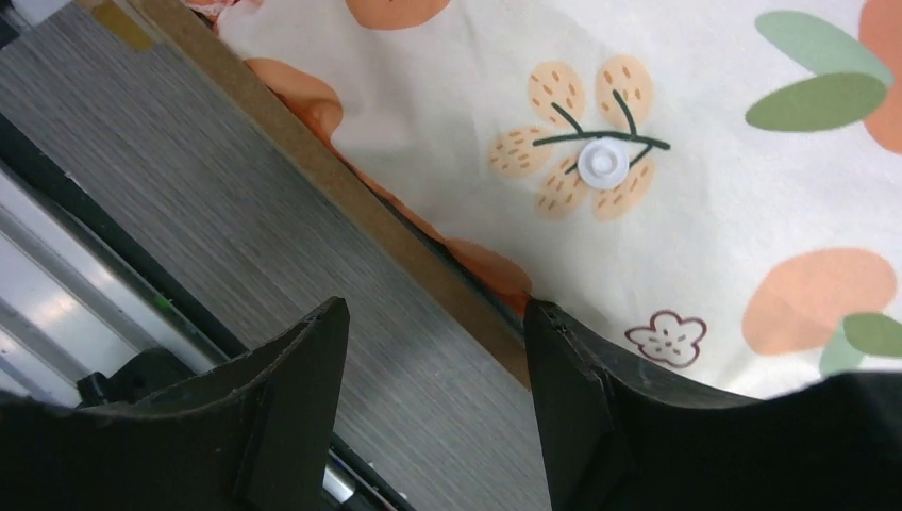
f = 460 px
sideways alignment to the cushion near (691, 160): Right by 2.9 in
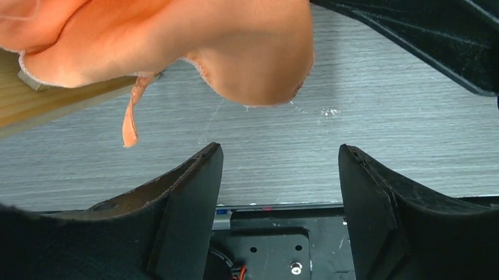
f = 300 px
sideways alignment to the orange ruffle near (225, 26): Left by 0.6 in
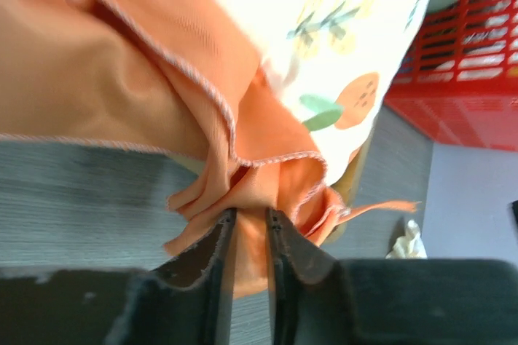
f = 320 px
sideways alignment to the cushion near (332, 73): Right by 1.5 in
